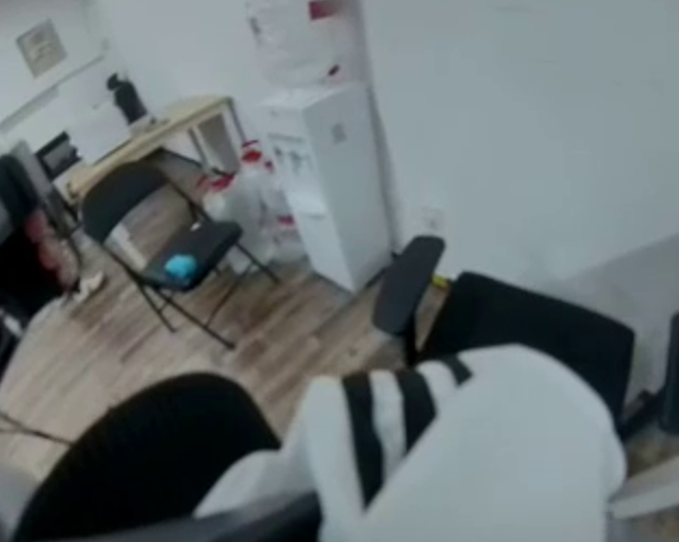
Is pixel (187, 158) less than 4 m from the camera? Return a boolean. True
Check whether the distance from the camera to pixel (453, 147) is below 2 m. Return a boolean. True
What is the distance between pixel (117, 150) and pixel (128, 376), measured point to point in metres? Number only. 1.27
what's the gap in depth from pixel (128, 376) to pixel (117, 150)
Measure in metres. Number only. 0.29
2.7 m: is pixel (217, 314) farther than that from the camera? Return a boolean. False
Which has the lower depth value, pixel (571, 154) or pixel (383, 225)? pixel (571, 154)
